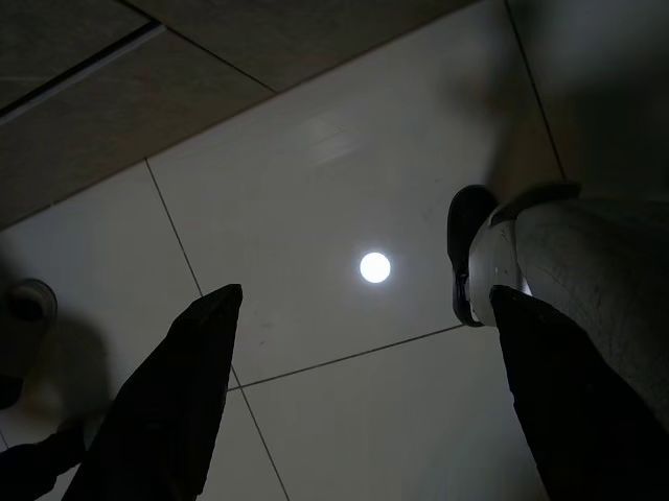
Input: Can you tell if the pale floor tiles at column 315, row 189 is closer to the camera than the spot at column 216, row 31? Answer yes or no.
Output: No.
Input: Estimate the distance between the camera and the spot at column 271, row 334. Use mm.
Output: Approx. 658 millimeters.
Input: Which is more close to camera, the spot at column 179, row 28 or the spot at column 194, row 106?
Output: The spot at column 179, row 28.
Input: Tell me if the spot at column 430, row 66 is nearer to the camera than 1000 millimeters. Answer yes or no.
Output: Yes.
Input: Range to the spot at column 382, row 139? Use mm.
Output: Approx. 564 millimeters.
